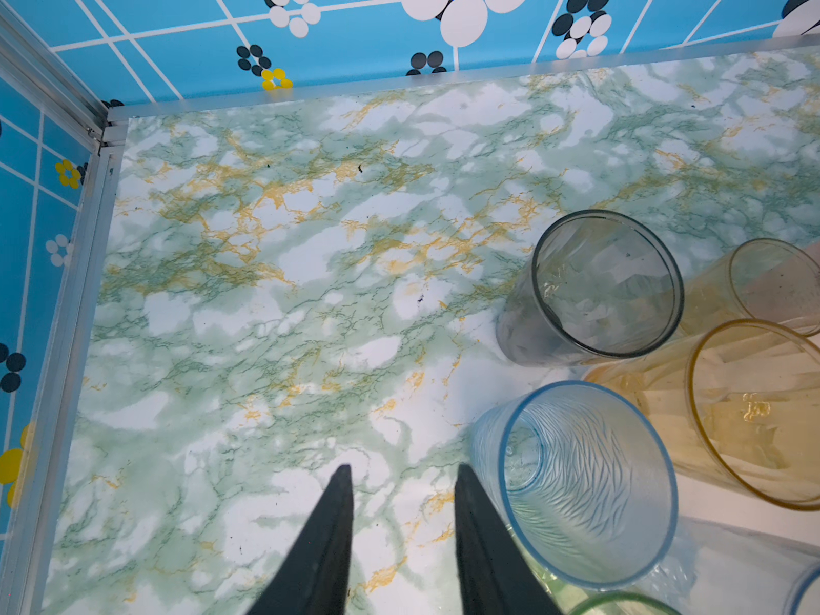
Question: How far should I advance the hand so its fingertips are level with the frosted blue tumbler at pixel column 572, row 466? Report lengths in metres.
Answer: 0.105 metres

Question: Tell me whether the translucent amber tumbler at pixel column 771, row 387 is left or right of the end effector.
Answer: right

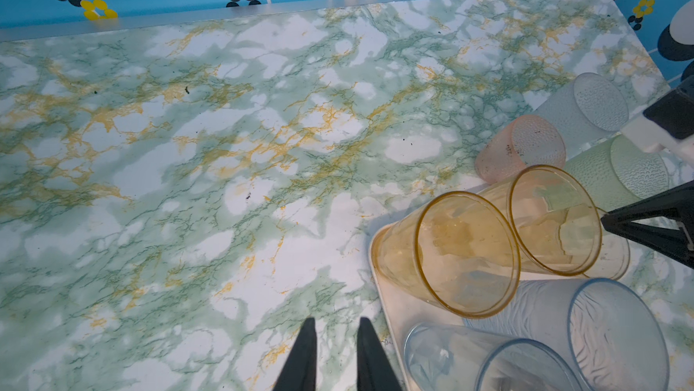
Question: How far should I advance the hand so its fingertips are level with the frosted tumbler at pixel column 586, row 317? Report lengths in metres.
Answer: 0.099 metres

Question: Tell me whether the frosted tumbler at pixel column 586, row 317 is left or right of the end effector.
Answer: right

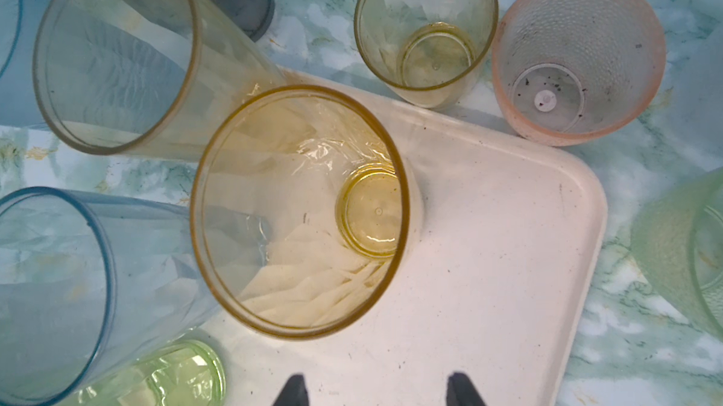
Question: How far should I advance the hand so its fingertips are level with the short frosted tumbler at pixel column 27, row 306? Report lengths in metres.
Answer: 0.076 metres

Question: Tell me whether the short frosted tumbler at pixel column 27, row 306 is left or right of the end effector.
Answer: left

